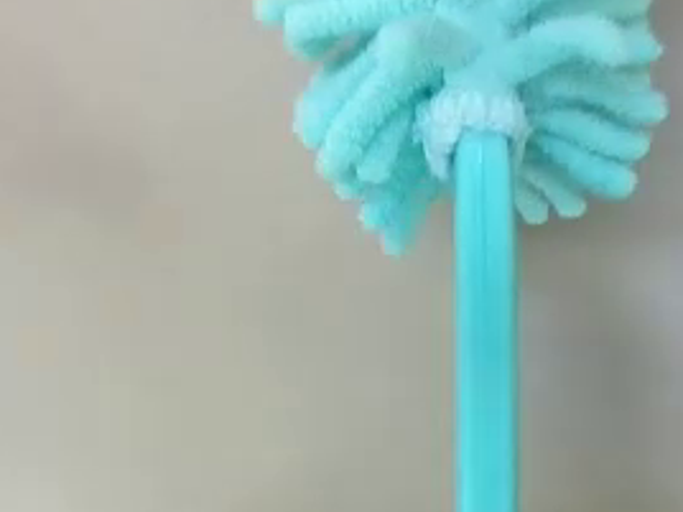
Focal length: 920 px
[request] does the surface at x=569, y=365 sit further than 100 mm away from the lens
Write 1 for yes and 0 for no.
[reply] 1
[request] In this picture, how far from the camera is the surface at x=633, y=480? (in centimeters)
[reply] Roughly 27.3 cm from the viewpoint.
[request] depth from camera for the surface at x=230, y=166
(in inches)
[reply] About 13.2 in.
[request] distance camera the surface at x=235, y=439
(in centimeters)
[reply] Maybe 32.5 cm.
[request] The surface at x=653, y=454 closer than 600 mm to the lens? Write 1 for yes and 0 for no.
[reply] 1
